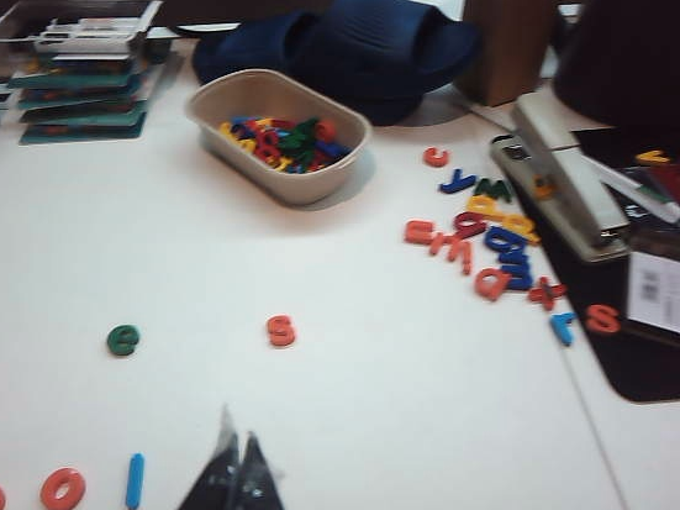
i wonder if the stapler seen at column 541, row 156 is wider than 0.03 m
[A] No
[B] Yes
B
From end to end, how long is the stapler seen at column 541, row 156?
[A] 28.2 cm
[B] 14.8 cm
B
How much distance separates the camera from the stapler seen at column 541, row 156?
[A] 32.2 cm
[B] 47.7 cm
B
